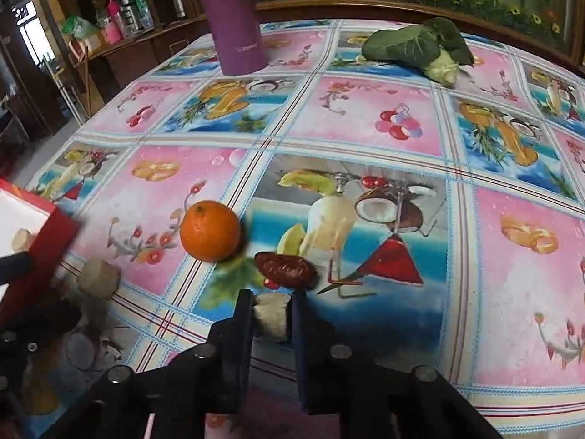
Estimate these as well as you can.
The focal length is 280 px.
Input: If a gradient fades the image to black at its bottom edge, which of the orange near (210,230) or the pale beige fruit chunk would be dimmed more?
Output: the pale beige fruit chunk
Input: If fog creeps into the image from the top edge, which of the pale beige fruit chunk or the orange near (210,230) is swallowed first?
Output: the orange
